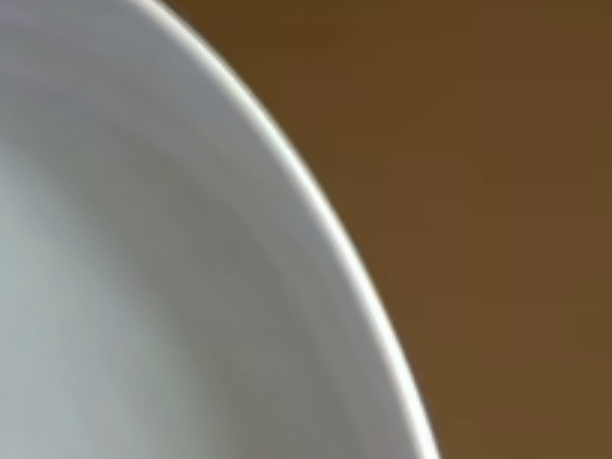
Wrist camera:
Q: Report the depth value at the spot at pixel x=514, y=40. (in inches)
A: 26.5in
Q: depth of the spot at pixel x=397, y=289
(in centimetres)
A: 68.1cm
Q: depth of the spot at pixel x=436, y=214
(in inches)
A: 26.7in
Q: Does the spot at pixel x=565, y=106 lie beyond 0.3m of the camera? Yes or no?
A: yes
